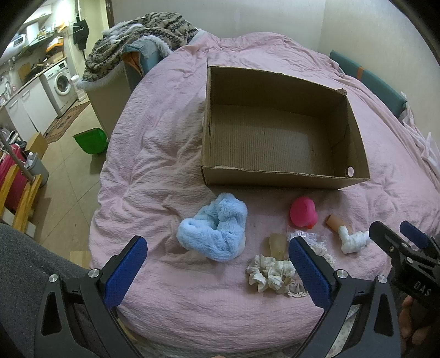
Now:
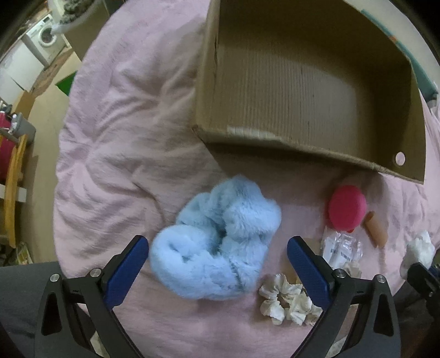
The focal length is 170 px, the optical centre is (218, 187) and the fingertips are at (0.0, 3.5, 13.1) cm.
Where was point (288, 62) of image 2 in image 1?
[255, 129]
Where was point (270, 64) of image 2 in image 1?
[244, 132]
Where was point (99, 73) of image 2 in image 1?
[133, 136]
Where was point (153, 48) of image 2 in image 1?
[169, 123]
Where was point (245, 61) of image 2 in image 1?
[228, 132]
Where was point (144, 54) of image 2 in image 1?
[164, 127]
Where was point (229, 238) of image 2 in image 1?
[220, 222]
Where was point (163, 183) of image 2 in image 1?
[183, 204]
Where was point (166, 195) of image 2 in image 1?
[185, 211]
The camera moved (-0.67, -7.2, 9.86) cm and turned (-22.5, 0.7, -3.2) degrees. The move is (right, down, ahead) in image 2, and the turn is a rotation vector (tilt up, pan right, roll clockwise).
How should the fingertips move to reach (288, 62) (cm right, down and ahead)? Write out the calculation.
Match in image 1: (255, 129)
Lens distortion: too large to triangulate
Depth by eye: about 15.5 cm
Right of the camera: about 8.8 cm
Down from the camera: about -15.4 cm
Offset = (right, down, depth) - fingertips = (8.8, -15.4, 15.5) - (0.0, 3.5, 13.1) = (8.8, -18.9, 2.4) cm
Between the fingers? no
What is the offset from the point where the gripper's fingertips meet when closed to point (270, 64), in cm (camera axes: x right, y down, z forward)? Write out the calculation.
Match in image 1: (244, 132)
Lens distortion: too large to triangulate
Depth by eye: about 15.6 cm
Right of the camera: about 6.3 cm
Down from the camera: about -14.7 cm
Offset = (right, down, depth) - fingertips = (6.3, -14.7, 15.6) - (0.0, 3.5, 13.1) = (6.3, -18.2, 2.5) cm
Between the fingers? no
